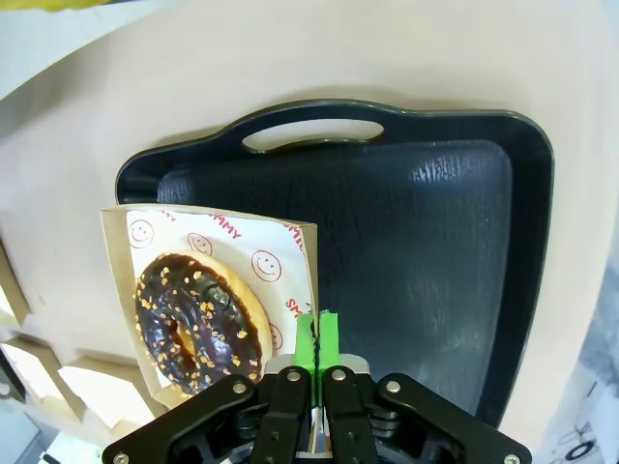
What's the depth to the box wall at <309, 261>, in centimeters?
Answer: 14.5 centimeters
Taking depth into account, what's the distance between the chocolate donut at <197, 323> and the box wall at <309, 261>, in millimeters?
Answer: 63 millimeters
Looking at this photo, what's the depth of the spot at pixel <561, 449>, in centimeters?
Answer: 151.1 centimeters
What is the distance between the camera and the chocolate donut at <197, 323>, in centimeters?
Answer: 15.8 centimeters
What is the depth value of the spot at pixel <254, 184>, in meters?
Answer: 0.230 meters
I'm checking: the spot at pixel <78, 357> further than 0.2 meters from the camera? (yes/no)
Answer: Yes
